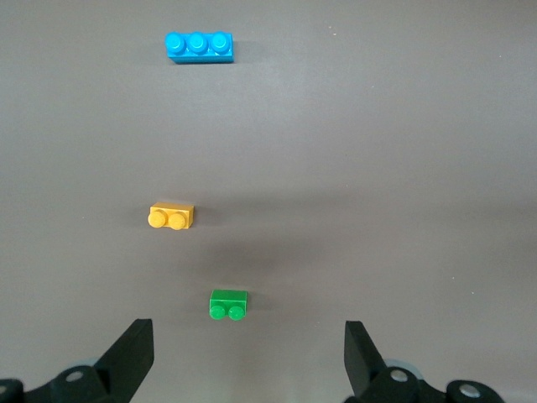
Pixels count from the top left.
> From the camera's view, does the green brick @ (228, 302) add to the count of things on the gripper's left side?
yes
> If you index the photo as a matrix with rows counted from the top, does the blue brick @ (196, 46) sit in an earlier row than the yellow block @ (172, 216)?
yes
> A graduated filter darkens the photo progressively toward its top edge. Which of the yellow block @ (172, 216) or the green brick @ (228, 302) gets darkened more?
the yellow block
